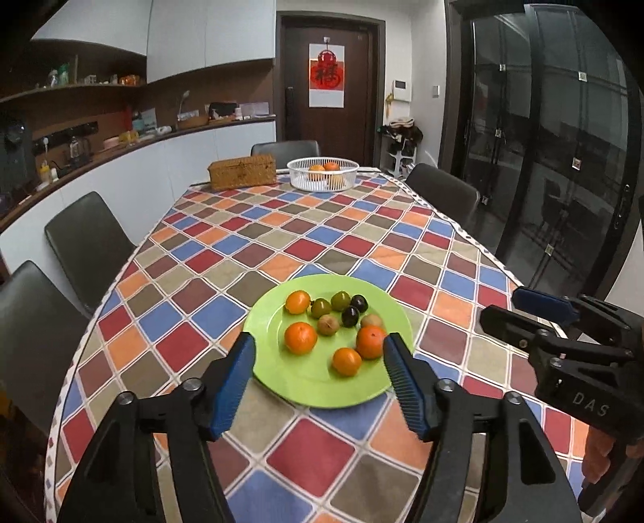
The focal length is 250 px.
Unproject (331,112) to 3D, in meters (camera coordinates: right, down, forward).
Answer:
(0.115, -1.520, 1.981)

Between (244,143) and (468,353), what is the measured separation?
1.904 meters

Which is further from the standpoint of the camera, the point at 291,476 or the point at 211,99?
the point at 211,99

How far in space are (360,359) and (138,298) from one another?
1.328ft

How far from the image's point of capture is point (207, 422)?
66 mm

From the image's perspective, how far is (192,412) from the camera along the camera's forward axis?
67 millimetres

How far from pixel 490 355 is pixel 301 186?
73.5 cm

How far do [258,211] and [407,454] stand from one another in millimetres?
652

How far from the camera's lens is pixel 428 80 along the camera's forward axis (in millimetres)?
1466

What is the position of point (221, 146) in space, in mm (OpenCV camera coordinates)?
(-747, -966, 1603)

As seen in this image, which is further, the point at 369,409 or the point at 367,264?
the point at 367,264

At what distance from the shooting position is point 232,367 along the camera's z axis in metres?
0.097

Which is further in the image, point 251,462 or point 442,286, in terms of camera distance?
point 442,286

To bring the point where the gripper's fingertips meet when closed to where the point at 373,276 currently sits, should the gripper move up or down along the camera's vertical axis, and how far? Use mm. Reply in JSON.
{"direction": "up", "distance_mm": 29}

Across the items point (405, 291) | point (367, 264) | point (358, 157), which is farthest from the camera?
point (358, 157)

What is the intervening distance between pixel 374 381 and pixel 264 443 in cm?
13.7

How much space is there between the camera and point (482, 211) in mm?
1476

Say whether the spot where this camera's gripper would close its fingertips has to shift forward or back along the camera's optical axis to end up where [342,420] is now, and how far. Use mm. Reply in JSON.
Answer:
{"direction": "forward", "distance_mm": 100}

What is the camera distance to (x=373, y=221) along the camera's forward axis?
0.619 meters

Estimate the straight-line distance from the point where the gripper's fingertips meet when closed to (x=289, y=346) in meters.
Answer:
0.164

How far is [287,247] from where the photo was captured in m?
0.507

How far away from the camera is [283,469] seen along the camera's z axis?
185 millimetres

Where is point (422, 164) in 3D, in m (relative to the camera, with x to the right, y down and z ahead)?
(0.394, -0.416, 0.820)

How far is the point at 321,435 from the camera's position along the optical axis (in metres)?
0.216

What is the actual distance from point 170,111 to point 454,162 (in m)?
2.392

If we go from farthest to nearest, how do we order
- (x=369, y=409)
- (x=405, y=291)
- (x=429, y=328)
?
(x=405, y=291), (x=429, y=328), (x=369, y=409)

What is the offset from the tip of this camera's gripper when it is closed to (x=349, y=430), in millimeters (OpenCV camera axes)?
(32, 129, 90)
